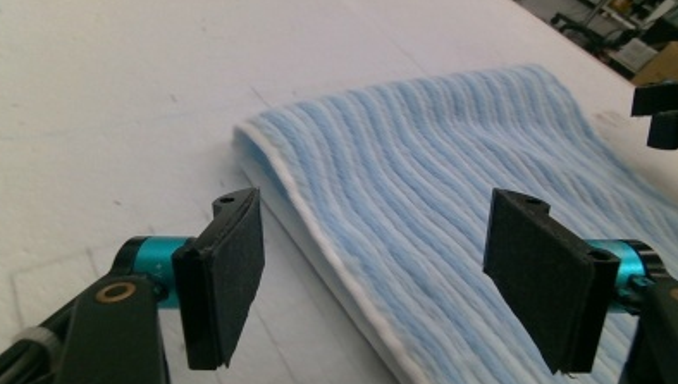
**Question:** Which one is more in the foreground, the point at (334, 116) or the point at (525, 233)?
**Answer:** the point at (525, 233)

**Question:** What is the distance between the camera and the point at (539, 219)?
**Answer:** 8.4 centimetres

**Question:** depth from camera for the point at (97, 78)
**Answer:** 17.2 centimetres

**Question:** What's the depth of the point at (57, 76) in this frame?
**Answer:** 16.5 centimetres

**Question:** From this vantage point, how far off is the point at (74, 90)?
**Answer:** 16.3 centimetres

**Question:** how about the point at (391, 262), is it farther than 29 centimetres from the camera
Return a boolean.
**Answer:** false

